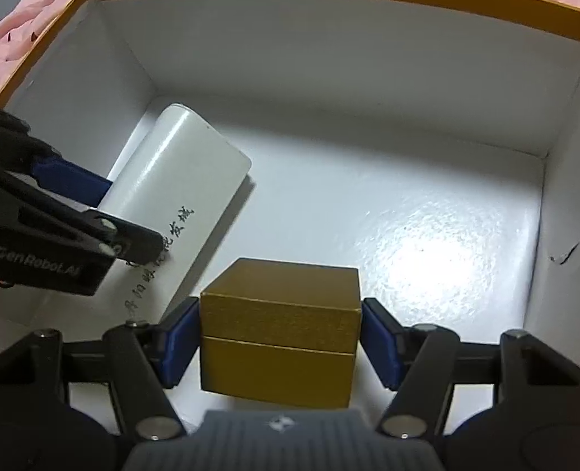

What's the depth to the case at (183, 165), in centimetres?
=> 21 centimeters
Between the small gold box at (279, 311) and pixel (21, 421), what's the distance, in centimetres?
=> 8 centimeters
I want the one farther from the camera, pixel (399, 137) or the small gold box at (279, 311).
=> Pixel (399, 137)
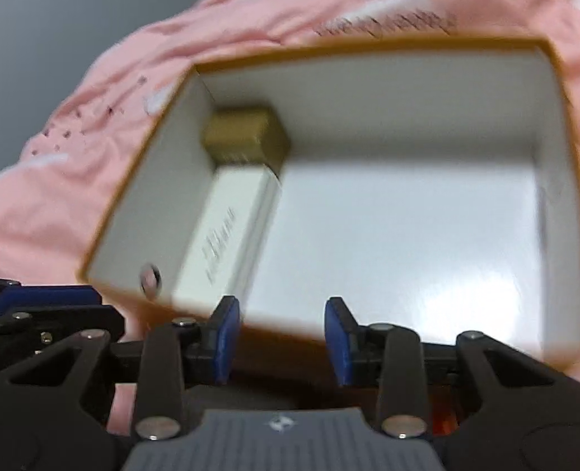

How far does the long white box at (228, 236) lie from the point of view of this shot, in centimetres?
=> 32 centimeters
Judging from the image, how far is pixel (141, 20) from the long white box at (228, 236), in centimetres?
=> 123 centimeters
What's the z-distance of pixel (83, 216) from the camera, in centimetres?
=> 35 centimeters
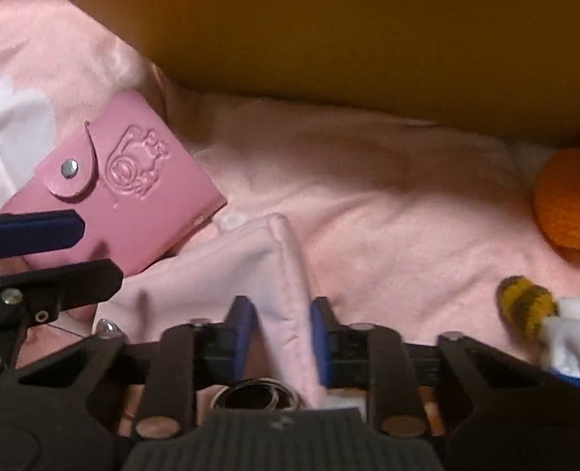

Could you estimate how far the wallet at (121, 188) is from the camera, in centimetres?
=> 18 centimeters
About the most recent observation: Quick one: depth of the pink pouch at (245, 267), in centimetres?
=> 14 centimeters
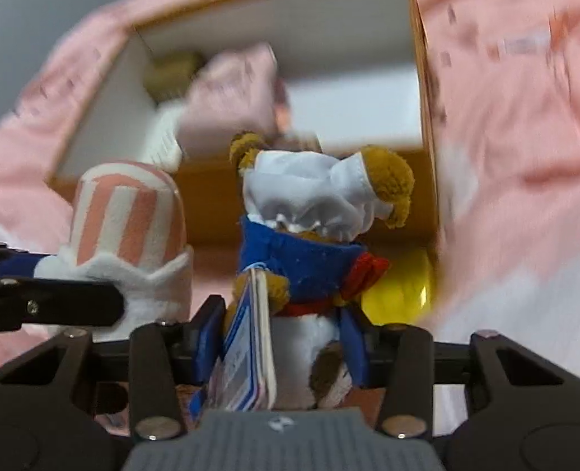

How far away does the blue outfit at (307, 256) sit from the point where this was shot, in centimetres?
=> 13 centimeters
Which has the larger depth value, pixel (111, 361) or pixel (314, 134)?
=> Pixel (314, 134)
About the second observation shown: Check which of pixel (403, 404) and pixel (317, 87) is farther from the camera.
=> Pixel (317, 87)
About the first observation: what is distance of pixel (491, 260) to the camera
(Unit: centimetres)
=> 20 centimeters
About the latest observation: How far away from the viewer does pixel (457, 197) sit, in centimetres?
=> 26 centimeters
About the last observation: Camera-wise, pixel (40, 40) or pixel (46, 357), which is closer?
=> Pixel (46, 357)
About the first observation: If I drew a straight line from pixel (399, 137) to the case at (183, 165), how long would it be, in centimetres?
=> 12 centimeters
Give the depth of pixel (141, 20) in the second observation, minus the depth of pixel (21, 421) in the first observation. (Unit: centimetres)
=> 116 centimeters
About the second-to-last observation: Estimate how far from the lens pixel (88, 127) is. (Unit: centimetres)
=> 19 centimeters
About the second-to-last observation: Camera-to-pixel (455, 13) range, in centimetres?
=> 11 centimeters
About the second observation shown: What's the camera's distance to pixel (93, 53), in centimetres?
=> 111 centimeters
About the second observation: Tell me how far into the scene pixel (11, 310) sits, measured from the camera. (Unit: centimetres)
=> 14 centimeters
